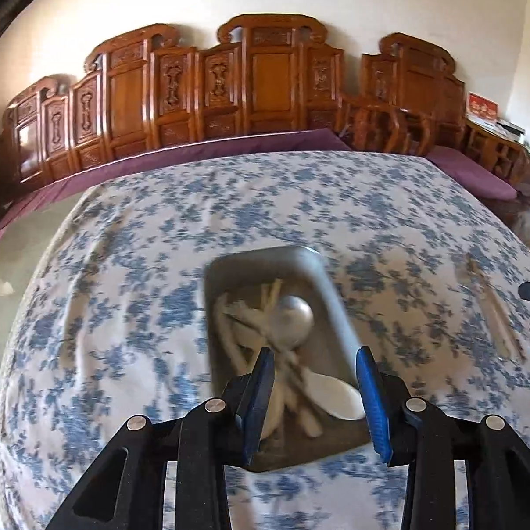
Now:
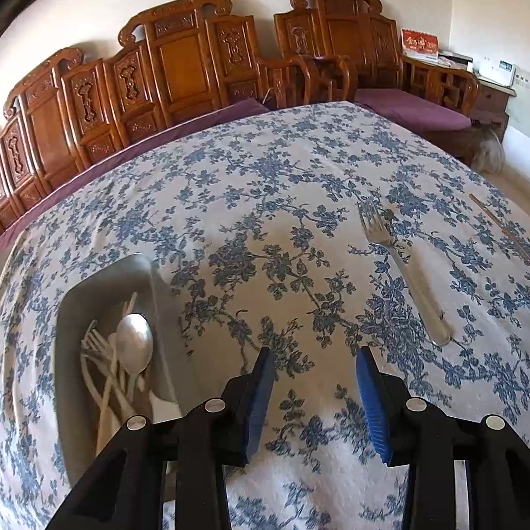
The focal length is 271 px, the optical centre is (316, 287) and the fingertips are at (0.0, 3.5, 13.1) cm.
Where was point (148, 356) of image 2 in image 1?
[308, 334]
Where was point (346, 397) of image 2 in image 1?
[452, 384]
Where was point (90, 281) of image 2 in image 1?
[245, 257]
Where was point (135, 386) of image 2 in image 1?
[286, 359]
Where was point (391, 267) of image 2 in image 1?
[474, 304]
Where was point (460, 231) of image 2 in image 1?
[514, 289]
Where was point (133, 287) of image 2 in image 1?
[283, 273]
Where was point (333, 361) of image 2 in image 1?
[442, 359]
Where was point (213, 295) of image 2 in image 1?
[351, 297]
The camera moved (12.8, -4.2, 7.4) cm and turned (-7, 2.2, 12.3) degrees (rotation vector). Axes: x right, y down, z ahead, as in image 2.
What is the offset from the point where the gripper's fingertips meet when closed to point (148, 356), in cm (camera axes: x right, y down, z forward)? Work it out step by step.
In image 1: (308, 334)
Lens distortion: too large to triangulate
Depth by eye ≈ 19.3 cm
Right of the camera ≈ -14.3 cm
Down from the camera ≈ 5.9 cm
Offset = (right, down, depth) - fingertips = (-14.3, 5.9, 19.3) - (0.0, 3.5, 13.1) = (-14.3, 2.4, 6.2) cm
Between the fingers? no
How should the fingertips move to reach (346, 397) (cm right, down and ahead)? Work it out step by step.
In image 1: (452, 384)
Lens distortion: too large to triangulate
Depth by eye ≈ 19.0 cm
Right of the camera ≈ 2.3 cm
Down from the camera ≈ 8.3 cm
Offset = (right, down, depth) - fingertips = (2.3, 8.3, 19.0) - (0.0, 3.5, 13.1) = (2.3, 4.8, 5.9) cm
Between the fingers? no
